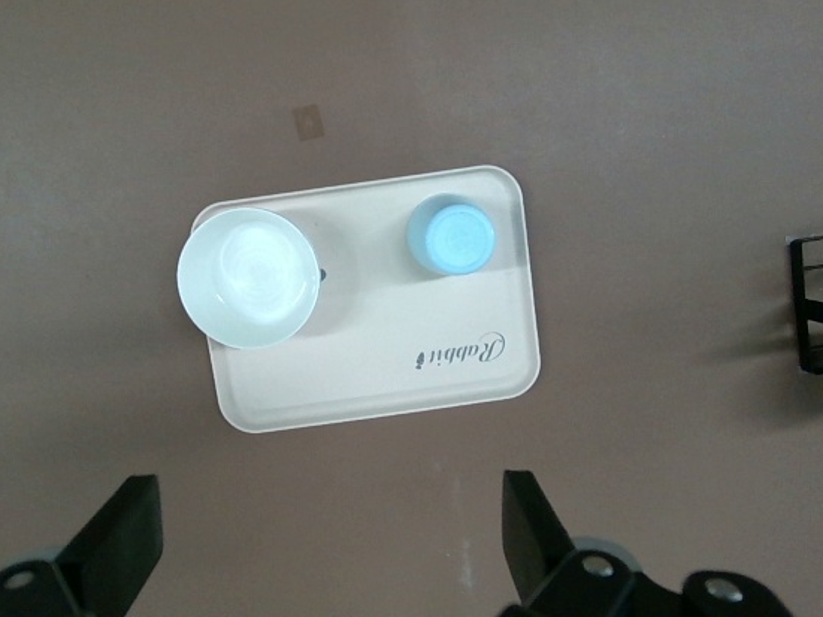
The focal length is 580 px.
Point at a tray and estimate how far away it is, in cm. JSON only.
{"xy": [381, 378], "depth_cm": 55.2}
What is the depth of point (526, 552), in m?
0.125
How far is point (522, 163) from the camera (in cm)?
53.4
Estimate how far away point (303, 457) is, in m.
0.559
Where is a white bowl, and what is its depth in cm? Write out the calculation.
Position in the image: (247, 278)
Edge pixels: (198, 228), (299, 329)
Apparent size = √((299 - 198)² + (329 - 228)²) = 143 px
Real size ≈ 12.1 cm
Distance from the camera = focal length · real size / apparent size = 580 · 12.1 / 143 = 49.1 cm
